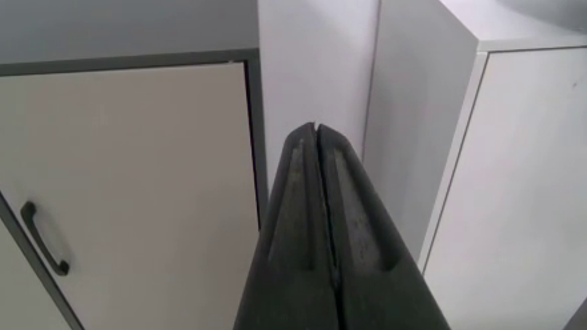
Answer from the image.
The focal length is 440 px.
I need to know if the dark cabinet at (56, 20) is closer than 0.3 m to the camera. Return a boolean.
false
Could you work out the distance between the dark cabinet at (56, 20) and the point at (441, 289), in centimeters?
approximately 58.9 cm
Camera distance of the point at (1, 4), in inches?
approximately 18.4 in
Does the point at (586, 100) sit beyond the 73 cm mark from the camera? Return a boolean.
false
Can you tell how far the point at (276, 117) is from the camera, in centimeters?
approximately 77.7 cm
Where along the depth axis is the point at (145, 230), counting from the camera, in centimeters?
approximately 49.9 cm
